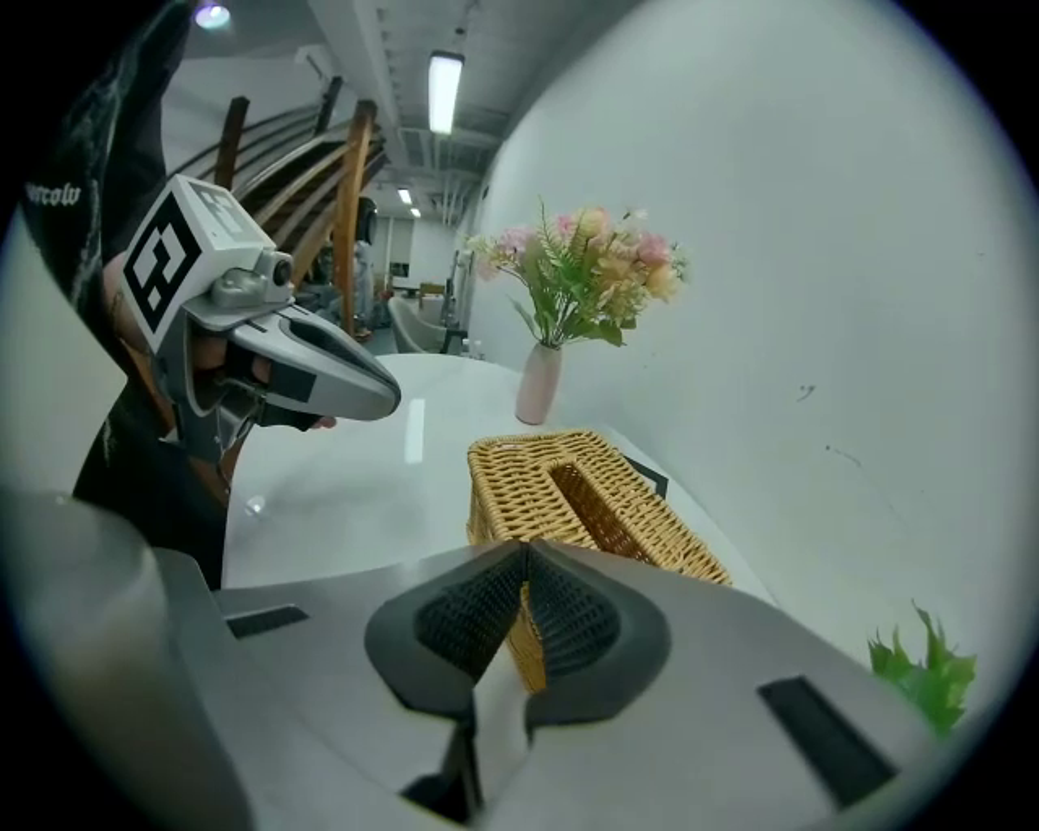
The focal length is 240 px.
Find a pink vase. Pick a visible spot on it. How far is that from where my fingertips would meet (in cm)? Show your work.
Where the fingertips would meet: at (509, 533), depth ≈ 10.7 cm
Pink vase: at (543, 367), depth ≈ 36.2 cm
Ahead = object depth - fingertip depth = 36.2 - 10.7 = 25.5 cm
Right of the fingertips ≈ 3.5 cm
Down from the fingertips ≈ -12.8 cm
Distance = √(ahead² + right² + down²) = √(25.5² + 3.5² + (-12.8)²) = 28.7 cm
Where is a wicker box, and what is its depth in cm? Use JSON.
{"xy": [590, 500], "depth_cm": 18.3}
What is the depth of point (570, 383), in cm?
65.5
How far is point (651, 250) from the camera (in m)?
0.203
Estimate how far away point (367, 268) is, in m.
2.525
